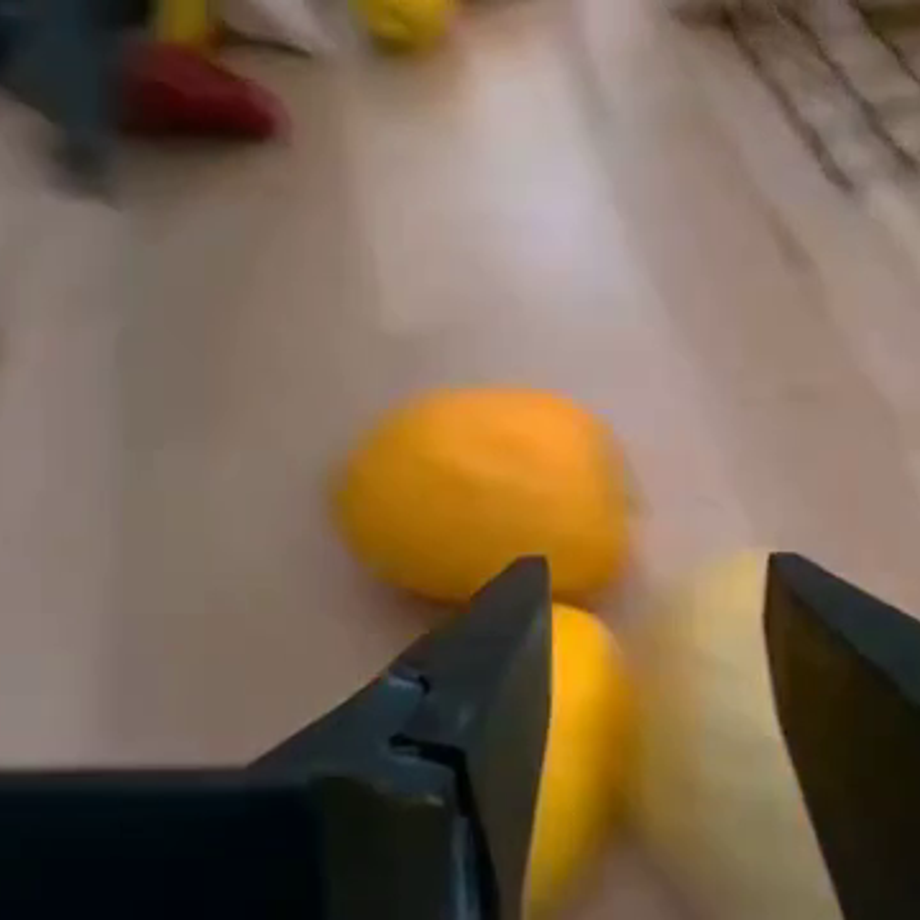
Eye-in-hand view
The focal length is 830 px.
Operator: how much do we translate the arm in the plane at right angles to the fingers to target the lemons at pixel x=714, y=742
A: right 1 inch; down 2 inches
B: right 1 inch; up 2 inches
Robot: A: right 1 inch; down 2 inches
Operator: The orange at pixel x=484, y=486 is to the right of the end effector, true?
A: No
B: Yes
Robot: A: No
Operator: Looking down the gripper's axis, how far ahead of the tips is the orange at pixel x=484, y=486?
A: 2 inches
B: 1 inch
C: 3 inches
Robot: C: 3 inches
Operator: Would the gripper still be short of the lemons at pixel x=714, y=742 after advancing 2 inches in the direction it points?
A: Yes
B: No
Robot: B: No
